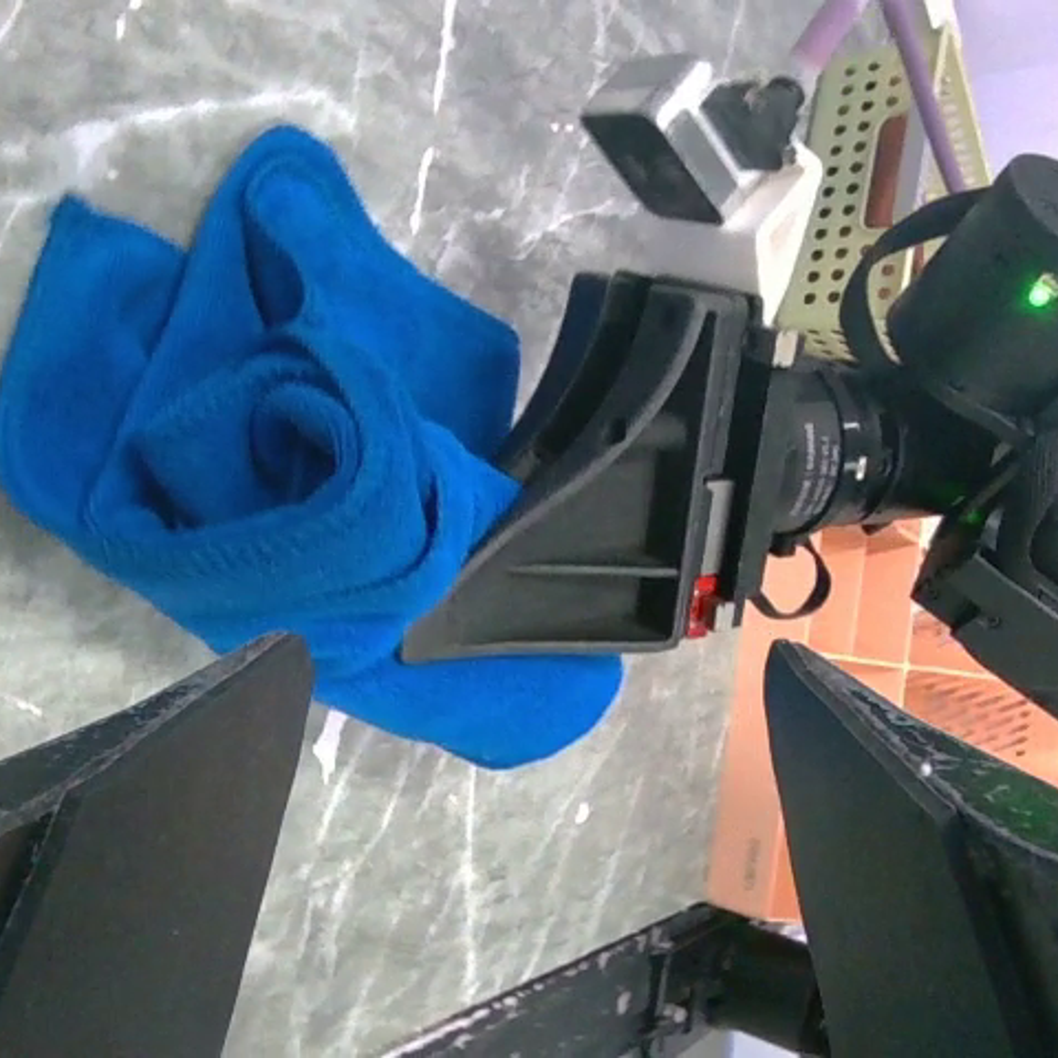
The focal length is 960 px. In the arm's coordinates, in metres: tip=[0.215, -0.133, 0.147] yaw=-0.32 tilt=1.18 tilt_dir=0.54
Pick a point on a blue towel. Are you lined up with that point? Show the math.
Blue towel: at (254, 408)
Spot straight below the gripper: (153, 585)
Offset right in the image ≈ 0.019 m
Offset up in the image ≈ 0.038 m
Image right, in the arm's axes = (cos(yaw), sin(yaw)) = (cos(-0.32), sin(-0.32)) = (0.949, -0.315)
Image up, in the arm's axes = (-sin(yaw), cos(yaw)) = (0.315, 0.949)
Move = offset right × image right + offset up × image up = 0.019 × (0.949, -0.315) + 0.038 × (0.315, 0.949) = (0.030, 0.030) m
New position = tip + move = (0.215, -0.133) + (0.030, 0.030) = (0.245, -0.103) m
Length of the move = √(0.030² + 0.030²) = 0.042 m
Lined up (within 0.02 m)? 0.042 ≥ 0.02, so no
